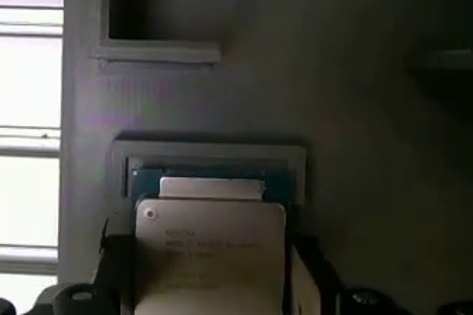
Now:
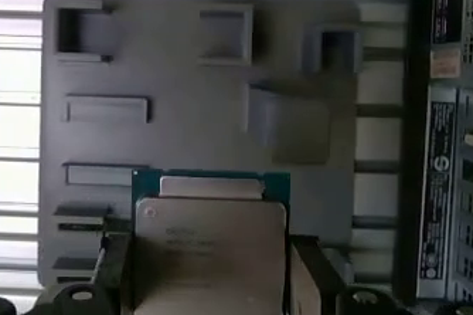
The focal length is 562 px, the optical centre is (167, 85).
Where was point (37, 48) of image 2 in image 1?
[54, 35]
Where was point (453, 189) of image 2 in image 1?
out of view
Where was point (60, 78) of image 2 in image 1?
[105, 100]
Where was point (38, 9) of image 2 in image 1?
out of view
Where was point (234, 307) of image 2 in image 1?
moved
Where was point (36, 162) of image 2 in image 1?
[51, 278]
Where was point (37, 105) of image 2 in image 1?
[54, 157]
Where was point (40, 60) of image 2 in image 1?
[60, 59]
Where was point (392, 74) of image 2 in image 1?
out of view
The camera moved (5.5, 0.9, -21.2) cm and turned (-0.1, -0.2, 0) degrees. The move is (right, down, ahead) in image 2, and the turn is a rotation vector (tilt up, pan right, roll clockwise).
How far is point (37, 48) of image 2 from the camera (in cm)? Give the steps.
In image 1: (54, 35)
Lens distortion: small
Corrected for the turn = (54, 35) rotated by (0.1, 0.2, 0) degrees = (56, 34)
Parallax in x = 56 − 37 = 19 px
Pixels from centre = 56 − 167 = -111 px
Depth = (focal length × move right − pixels from centre × move ahead) / parallax = (562 × 5.5 − (-111) × (-21.2)) / 19 = (3091 − 2353.2) / 19 = 737.8 / 19 = 38.8 cm
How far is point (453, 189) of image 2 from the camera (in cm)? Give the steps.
In image 1: out of view, so can't triangulate
Depth ≈ 36.8 cm
